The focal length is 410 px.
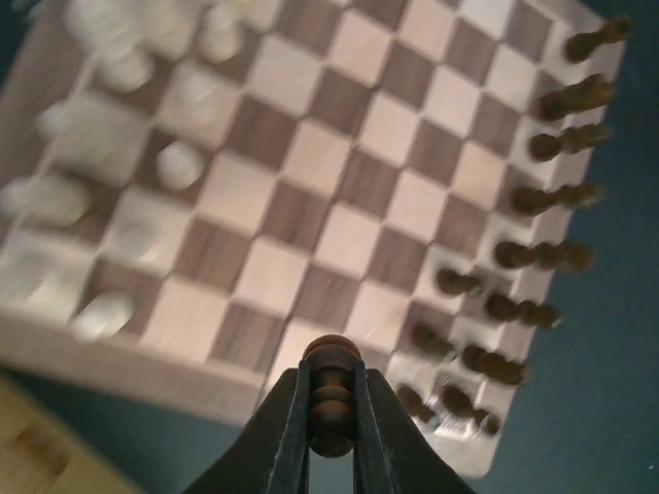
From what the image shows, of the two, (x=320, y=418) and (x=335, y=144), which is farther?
(x=335, y=144)

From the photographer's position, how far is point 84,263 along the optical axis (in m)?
0.17

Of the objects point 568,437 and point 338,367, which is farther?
point 568,437

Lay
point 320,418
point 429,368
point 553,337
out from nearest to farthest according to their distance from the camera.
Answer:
point 320,418 < point 429,368 < point 553,337

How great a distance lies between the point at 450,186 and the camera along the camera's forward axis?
219mm

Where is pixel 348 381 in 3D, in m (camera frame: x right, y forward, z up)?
(0.004, 0.094, -0.031)

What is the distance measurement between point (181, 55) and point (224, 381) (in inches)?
5.86

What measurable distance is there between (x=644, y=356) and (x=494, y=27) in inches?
10.22

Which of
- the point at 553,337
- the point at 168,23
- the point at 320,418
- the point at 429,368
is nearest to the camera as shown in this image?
the point at 320,418

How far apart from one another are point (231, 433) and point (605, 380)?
26.2cm

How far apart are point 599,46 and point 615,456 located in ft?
0.93

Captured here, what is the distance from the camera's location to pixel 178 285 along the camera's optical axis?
0.18m

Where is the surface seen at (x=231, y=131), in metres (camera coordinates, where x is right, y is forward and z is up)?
(-0.046, 0.186, 0.054)

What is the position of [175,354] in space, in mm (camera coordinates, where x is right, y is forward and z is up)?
(-70, 180, -47)

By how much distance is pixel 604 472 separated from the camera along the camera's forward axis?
11.39 inches

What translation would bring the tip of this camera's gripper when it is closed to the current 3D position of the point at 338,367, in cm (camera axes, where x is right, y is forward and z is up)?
(0.1, 0.1, 0.5)

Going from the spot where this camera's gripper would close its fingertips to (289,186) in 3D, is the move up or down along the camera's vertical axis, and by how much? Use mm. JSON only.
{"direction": "up", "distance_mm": 63}

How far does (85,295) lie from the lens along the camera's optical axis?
170mm

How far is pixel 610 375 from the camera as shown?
0.949 feet

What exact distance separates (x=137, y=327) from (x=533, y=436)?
0.846 ft

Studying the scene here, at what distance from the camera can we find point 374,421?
6.5cm

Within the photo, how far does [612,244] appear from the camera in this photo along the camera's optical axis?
0.943ft

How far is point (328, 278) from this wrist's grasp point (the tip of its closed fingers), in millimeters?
106

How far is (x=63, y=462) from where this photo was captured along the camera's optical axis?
0.17 meters

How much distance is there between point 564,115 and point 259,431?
246mm

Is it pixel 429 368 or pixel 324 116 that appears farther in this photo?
pixel 429 368

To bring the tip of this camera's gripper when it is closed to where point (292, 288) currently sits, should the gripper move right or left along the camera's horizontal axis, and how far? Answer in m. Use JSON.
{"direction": "left", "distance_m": 0.019}
